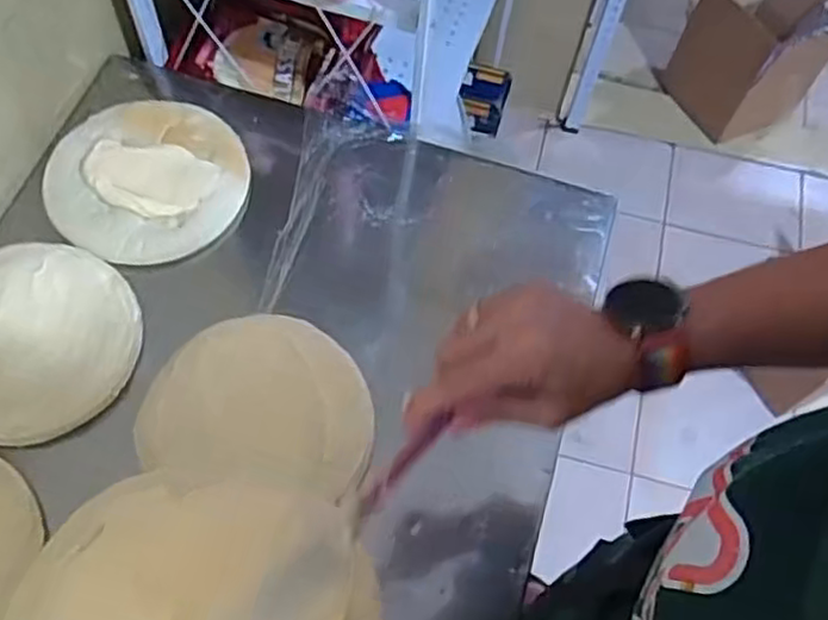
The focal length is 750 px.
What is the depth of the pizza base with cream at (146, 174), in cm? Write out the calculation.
Edge pixels: (41, 183), (250, 183)
Actual size ~ 21.6 cm
Apparent size = 250 - 41 = 209 px
Depth = focal length * actual size / apparent size = 750 * 21.6 / 209 = 77.5 cm
